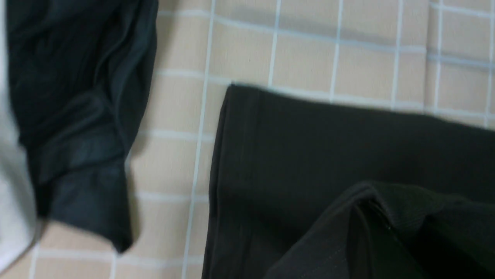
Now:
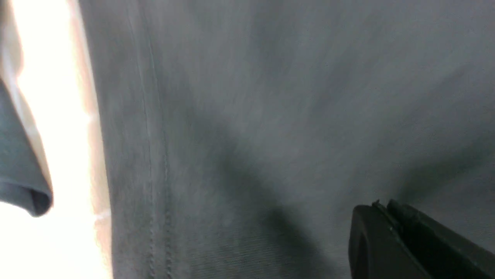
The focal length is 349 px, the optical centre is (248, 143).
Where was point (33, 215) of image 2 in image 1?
[116, 251]
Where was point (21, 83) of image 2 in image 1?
[141, 166]
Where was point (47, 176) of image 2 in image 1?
[135, 228]
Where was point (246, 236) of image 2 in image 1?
out of view
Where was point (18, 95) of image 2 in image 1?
[136, 173]
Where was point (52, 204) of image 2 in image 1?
[130, 246]
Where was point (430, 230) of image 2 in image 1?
on the gripper
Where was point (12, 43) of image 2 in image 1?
[144, 142]
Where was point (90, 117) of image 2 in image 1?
[175, 198]
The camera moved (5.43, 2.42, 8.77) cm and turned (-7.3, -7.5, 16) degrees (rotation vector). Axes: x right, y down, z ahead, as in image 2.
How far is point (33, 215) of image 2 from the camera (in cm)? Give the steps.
Same point in image 1: (116, 251)
Lens distortion: small
Without the rotation = (116, 251) rotated by (7.3, 7.5, -16) degrees = (195, 225)
Disparity in x = 195 - 33 = 162 px
Pixels from centre = 195 - 248 = -53 px
Depth = (focal length · move right - pixels from centre · move ahead) / disparity = (349 · 5.43 - (-53) · 8.77) / 162 = (1895.07 - (-464.81)) / 162 = 2359.88 / 162 = 14.6 cm
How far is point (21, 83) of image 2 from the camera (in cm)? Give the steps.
Same point in image 1: (141, 166)
Lens distortion: small
Without the rotation = (141, 166) rotated by (7.3, 7.5, -16) degrees = (193, 143)
Disparity in x = 193 - 21 = 172 px
Pixels from centre = 193 - 248 = -55 px
Depth = (focal length · move right - pixels from centre · move ahead) / disparity = (349 · 5.43 - (-55) · 8.77) / 172 = (1895.07 - (-482.35)) / 172 = 2377.42 / 172 = 13.8 cm
